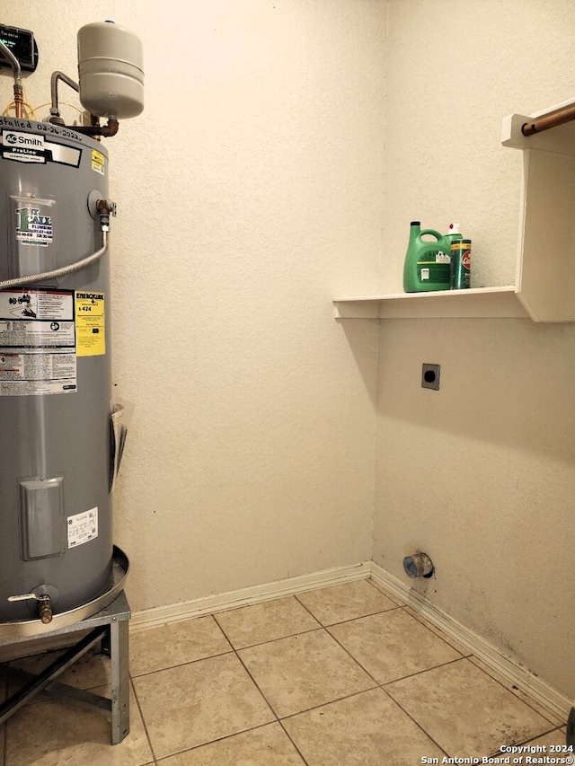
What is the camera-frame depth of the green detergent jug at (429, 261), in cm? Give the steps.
Edge pixels: (418, 221), (416, 293)
Physical span across the line of sight ≈ 24.6 cm
Span in the image = √((418 − 416)² + (293 − 221)²) = 72 px
Focal length ≈ 530 px
Distance from the camera = focal length × physical span / span in the image = 530 × 24.6 / 72 = 181.1 cm
